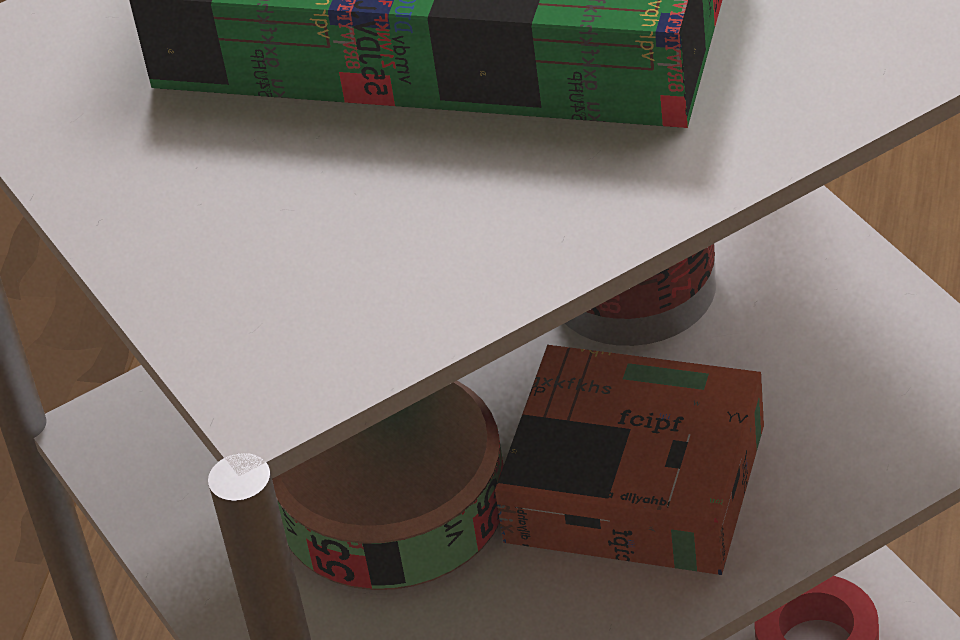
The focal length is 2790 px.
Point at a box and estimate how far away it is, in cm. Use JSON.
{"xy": [632, 459], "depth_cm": 99.5}
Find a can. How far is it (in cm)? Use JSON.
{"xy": [398, 495], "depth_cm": 99.0}
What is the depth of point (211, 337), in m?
0.83
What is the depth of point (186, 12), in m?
0.89
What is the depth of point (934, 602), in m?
1.21
